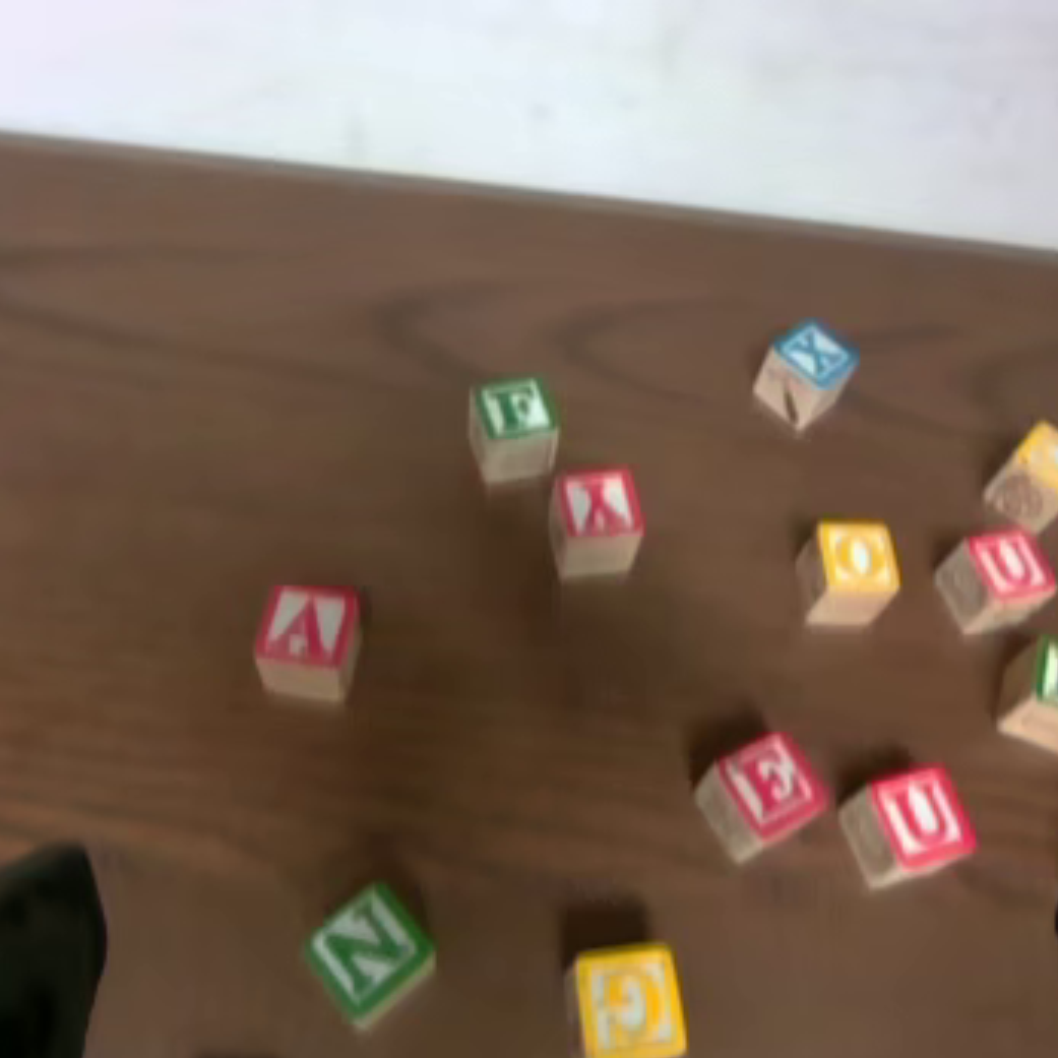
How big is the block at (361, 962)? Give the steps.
Actual size: about 2.9 cm
Edge pixels: (328, 990), (410, 922)
Size in the image = sqrt((410 - 328)^2 + (990 - 922)^2) = 107 px
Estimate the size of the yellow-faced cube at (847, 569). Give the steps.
Actual size: about 4.2 cm
Edge pixels: (847, 522), (847, 626)
Size in the image = 626 - 522 = 104 px
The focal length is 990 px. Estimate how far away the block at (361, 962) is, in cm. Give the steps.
Depth = focal length * actual size / size in the image = 990 * 2.9 / 107 = 26.8 cm
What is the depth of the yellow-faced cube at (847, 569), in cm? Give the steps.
Depth = focal length * actual size / size in the image = 990 * 4.2 / 104 = 40.0 cm
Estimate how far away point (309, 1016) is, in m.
0.308
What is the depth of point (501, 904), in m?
0.332
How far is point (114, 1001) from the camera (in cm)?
30.3
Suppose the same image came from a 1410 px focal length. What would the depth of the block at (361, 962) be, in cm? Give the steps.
Depth = focal length * actual size / size in the image = 1410 * 2.9 / 107 = 38.2 cm
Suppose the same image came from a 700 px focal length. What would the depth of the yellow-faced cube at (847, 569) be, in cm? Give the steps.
Depth = focal length * actual size / size in the image = 700 * 4.2 / 104 = 28.3 cm
